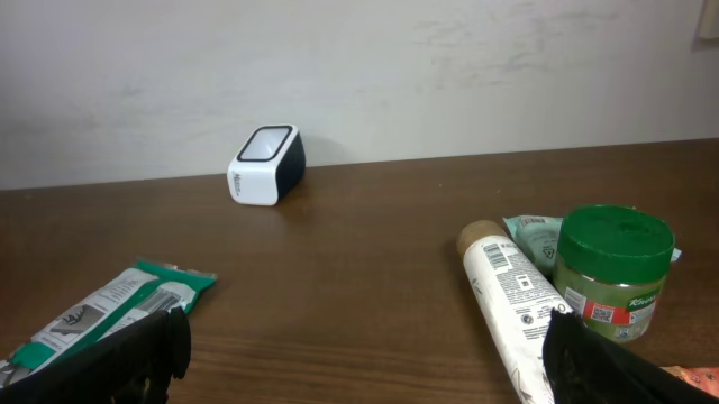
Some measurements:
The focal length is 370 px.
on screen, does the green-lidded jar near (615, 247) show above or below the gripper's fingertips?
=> above
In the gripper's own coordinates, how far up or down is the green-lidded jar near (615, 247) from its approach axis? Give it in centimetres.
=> 5.5 centimetres down
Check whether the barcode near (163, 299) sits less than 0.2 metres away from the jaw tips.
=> no
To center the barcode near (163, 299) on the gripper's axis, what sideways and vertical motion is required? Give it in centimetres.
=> 20.1 centimetres to the left, 17.8 centimetres down
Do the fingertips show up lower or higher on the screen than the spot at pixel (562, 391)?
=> higher
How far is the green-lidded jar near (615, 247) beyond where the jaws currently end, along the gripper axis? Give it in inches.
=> 5.2 inches
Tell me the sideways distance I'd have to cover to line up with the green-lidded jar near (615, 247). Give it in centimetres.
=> 16.8 centimetres to the right
